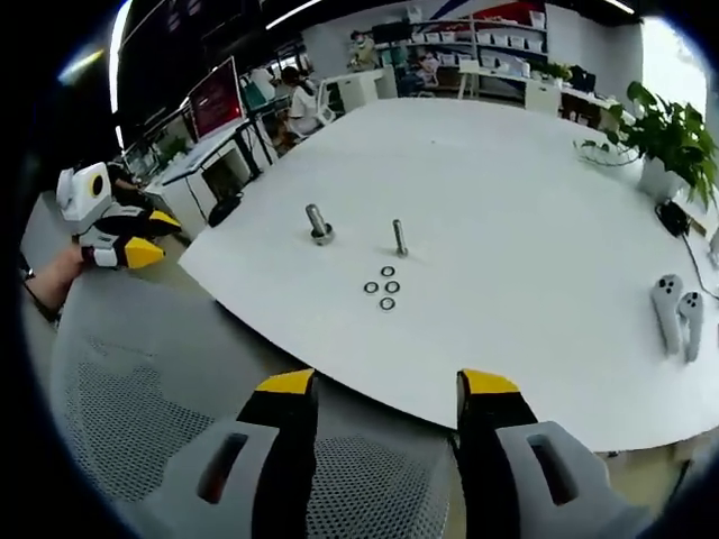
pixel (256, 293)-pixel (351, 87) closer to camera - Pixel (256, 293).
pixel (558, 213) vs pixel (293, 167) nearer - Pixel (558, 213).
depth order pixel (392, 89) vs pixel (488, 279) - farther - Pixel (392, 89).
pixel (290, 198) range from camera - 504 mm.
